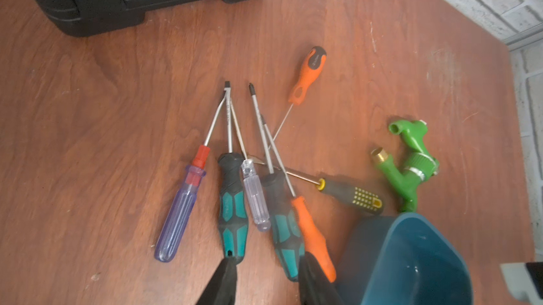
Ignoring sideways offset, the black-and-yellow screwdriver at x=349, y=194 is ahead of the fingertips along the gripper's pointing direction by 16cm.
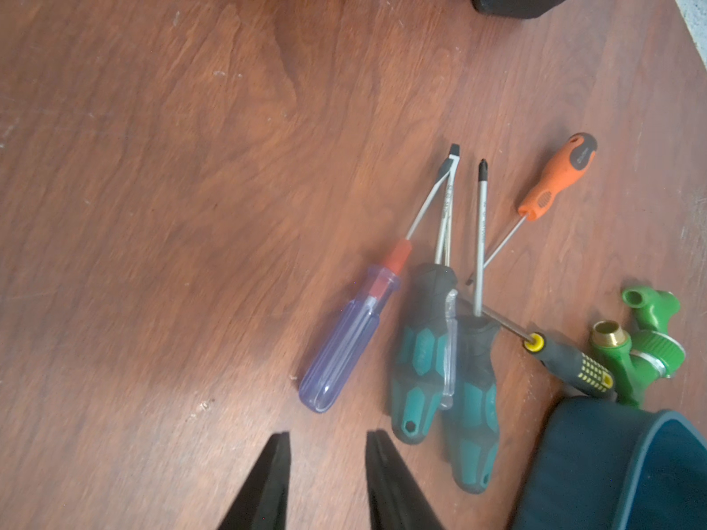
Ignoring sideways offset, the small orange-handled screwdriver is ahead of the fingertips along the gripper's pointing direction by 18cm.
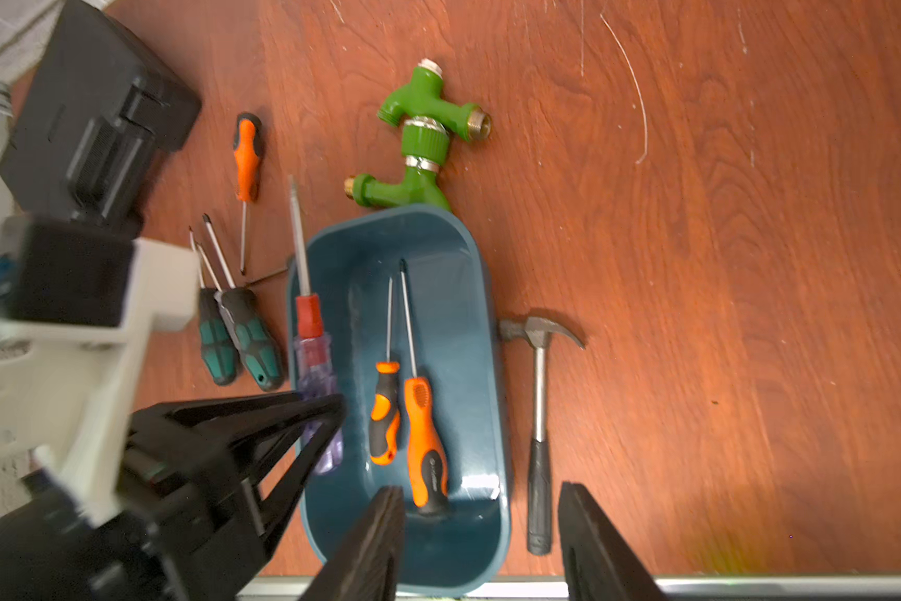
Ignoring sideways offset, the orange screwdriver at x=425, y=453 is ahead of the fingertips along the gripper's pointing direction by 14cm.
